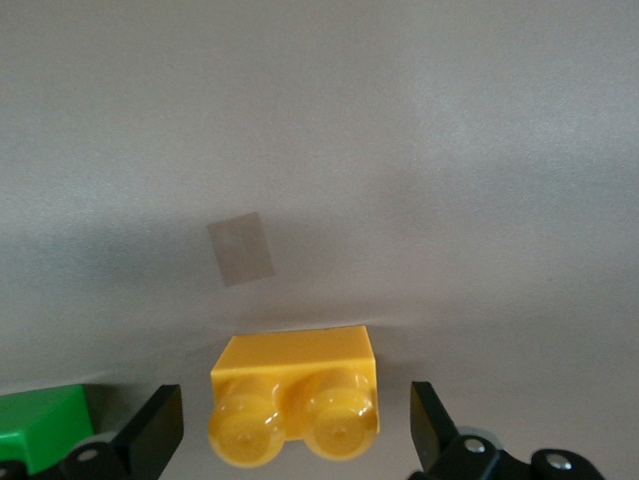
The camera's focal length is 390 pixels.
How big is the sideways gap from the hand to the green brick at x=43, y=429, and which way? No need to be exact.
10 cm left to line up with the green brick at x=43, y=429.
Euclidean distance, fingertips → the tabletop yellow block at x=297, y=393? No need to be exact.
Distance is 2 cm.
